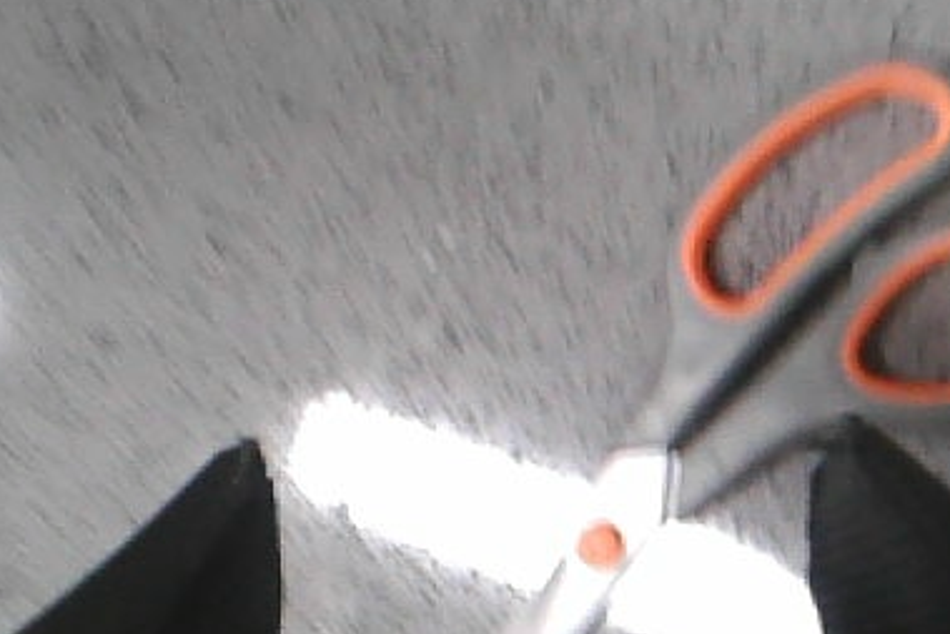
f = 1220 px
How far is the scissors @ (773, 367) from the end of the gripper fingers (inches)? About 5.4in
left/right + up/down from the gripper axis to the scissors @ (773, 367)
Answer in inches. Right 1.8in; down 1.9in
